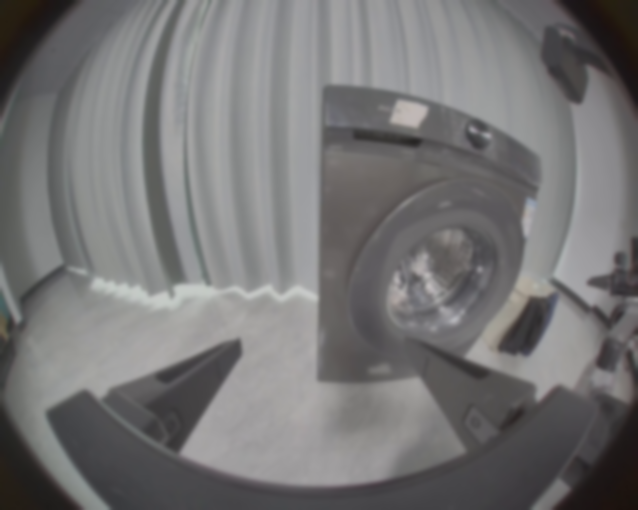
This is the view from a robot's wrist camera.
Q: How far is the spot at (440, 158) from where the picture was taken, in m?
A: Approx. 0.244 metres.
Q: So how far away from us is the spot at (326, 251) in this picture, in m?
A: Approx. 0.335 metres.
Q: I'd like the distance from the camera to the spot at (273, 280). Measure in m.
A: Approx. 0.951 metres.
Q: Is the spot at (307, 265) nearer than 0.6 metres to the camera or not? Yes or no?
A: No.
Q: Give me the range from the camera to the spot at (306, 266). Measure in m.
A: Approx. 0.920 metres.
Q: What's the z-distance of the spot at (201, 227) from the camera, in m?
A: Approx. 0.809 metres.
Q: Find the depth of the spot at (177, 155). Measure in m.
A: Approx. 0.650 metres.
